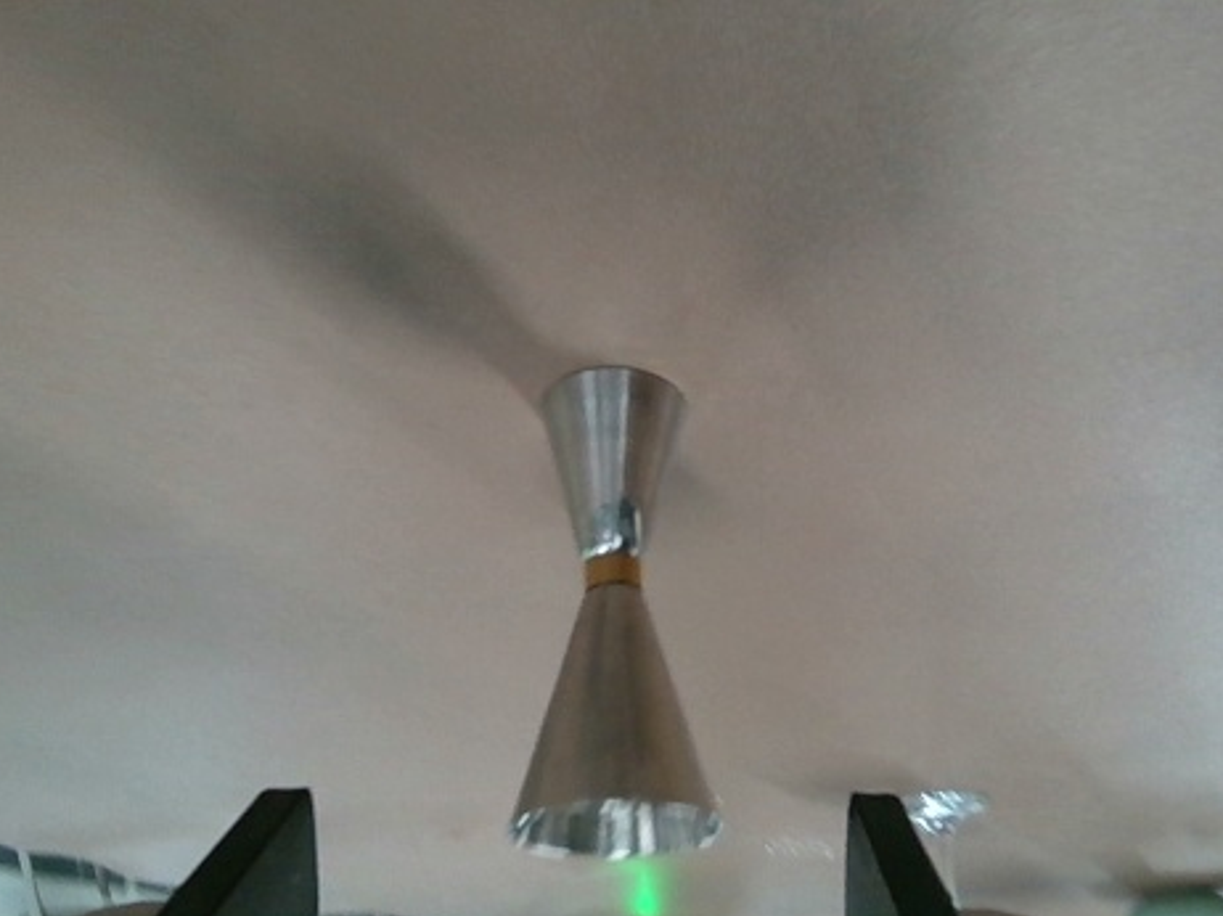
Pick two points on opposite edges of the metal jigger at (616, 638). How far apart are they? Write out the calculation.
True size: about 12.2 cm
Endpoints: (616, 366), (616, 861)
Size in pixels = 861 - 366 = 495 px
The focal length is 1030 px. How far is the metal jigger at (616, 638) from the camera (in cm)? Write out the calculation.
Depth = focal length * true size / size in pixels = 1030 * 12.2 / 495 = 25.4 cm
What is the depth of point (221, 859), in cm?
13.0
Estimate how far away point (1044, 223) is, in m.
0.23
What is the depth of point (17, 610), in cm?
38.9
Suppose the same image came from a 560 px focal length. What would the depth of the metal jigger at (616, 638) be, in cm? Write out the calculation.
Depth = focal length * true size / size in pixels = 560 * 12.2 / 495 = 13.8 cm
